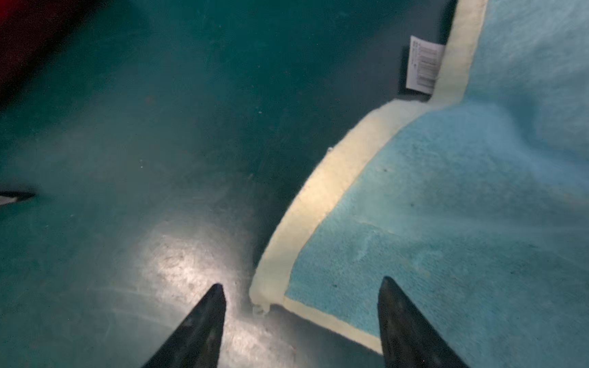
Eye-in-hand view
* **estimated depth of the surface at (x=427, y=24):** 0.133 meters.
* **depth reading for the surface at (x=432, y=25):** 0.133 meters.
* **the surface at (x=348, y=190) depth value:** 0.119 meters.
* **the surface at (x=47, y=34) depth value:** 0.120 meters.
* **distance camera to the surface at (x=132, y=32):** 0.129 meters.
